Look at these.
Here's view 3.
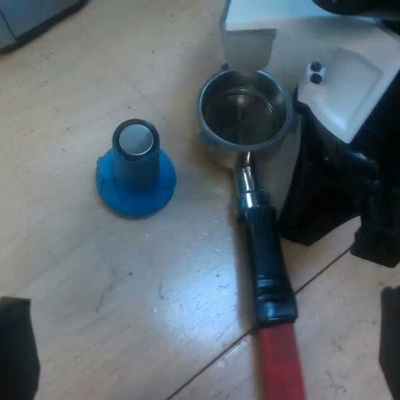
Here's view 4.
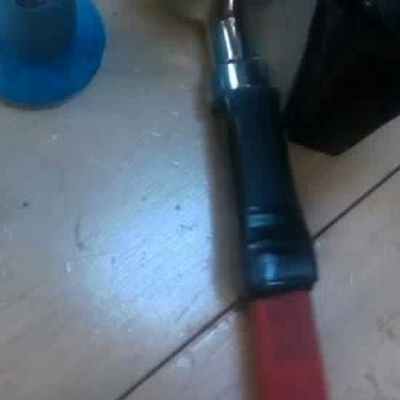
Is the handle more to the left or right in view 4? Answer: right
